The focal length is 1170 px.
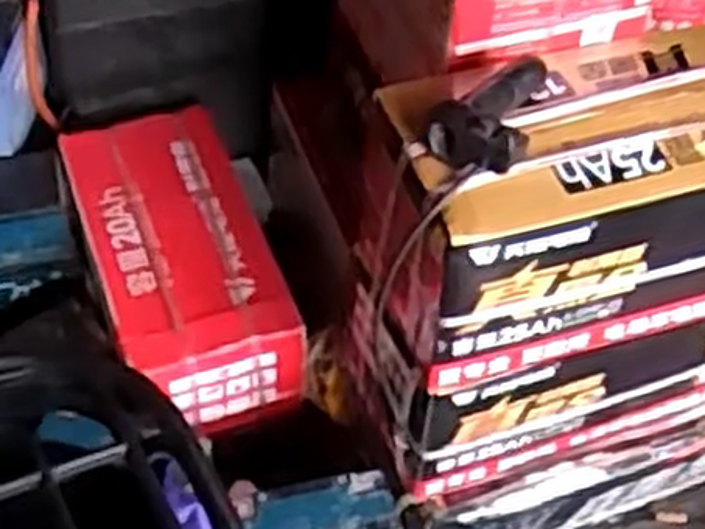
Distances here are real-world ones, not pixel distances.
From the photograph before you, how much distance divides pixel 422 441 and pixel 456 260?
256 mm

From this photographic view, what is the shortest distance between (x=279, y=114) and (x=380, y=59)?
38.5 centimetres

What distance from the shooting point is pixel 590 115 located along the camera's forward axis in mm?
975

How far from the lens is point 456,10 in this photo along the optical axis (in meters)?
0.981

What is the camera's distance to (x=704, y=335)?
1142 mm

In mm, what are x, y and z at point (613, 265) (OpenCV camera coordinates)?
(219, -1, 984)

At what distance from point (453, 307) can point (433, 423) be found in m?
0.187

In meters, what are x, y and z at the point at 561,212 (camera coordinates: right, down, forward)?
(0.164, -0.042, 0.918)

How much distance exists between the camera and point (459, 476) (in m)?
1.189

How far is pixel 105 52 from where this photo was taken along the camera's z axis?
4.832ft

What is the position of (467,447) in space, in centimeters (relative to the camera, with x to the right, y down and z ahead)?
(11.1, 17.3, 114.7)

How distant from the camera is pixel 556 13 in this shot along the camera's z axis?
1.008m

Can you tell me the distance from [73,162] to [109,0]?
205mm

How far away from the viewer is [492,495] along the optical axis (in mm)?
1212

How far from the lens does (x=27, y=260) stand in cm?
145.1

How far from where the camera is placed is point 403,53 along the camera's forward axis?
1195 mm

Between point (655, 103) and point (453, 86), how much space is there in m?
0.179
